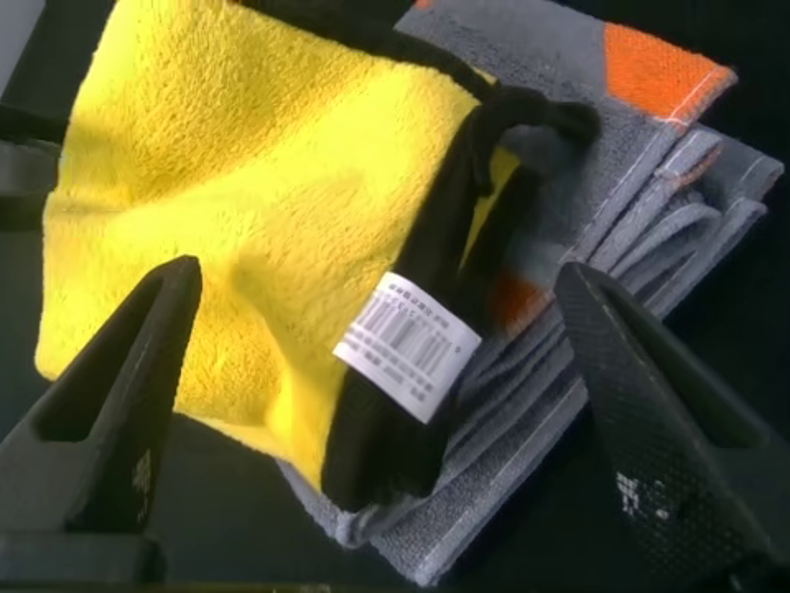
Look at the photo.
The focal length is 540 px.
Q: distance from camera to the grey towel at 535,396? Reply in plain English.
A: About 17.4 cm.
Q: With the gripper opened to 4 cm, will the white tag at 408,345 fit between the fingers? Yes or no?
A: Yes.
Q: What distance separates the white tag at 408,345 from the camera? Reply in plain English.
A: Somewhere near 12.9 cm.
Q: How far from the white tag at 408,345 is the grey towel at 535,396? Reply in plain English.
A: Looks like 6.8 cm.
